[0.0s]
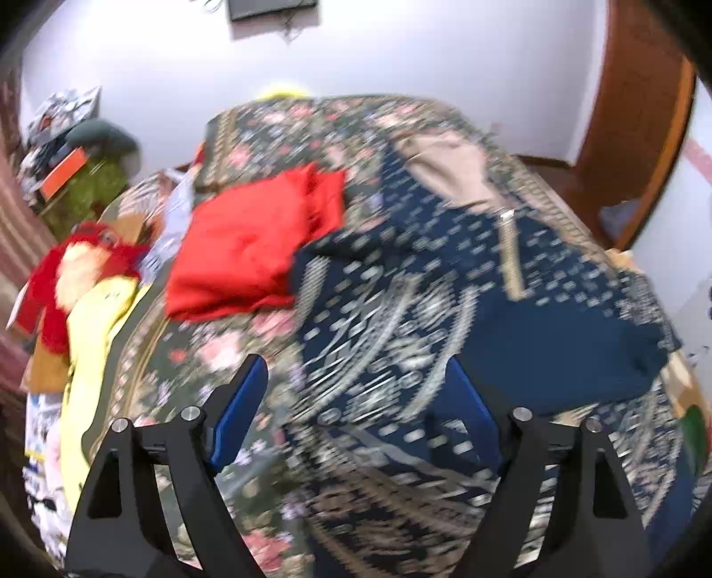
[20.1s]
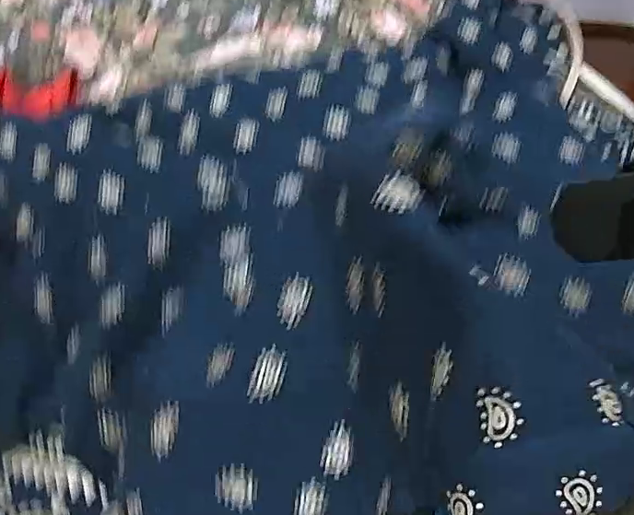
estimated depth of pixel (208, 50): 17.3 inches
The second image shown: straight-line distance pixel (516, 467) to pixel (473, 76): 8.4 inches
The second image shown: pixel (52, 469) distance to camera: 7.4 inches
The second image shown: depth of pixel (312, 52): 13.9 inches
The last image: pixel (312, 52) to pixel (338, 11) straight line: 5.7 inches
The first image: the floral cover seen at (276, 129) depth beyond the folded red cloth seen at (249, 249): 6.9 inches
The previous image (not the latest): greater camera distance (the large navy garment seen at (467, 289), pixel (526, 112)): pixel (526, 112)
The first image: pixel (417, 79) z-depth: 43.2 inches
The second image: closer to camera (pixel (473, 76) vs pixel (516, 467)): pixel (516, 467)
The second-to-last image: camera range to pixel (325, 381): 8.9 inches
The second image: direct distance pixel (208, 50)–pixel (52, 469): 13.7 inches
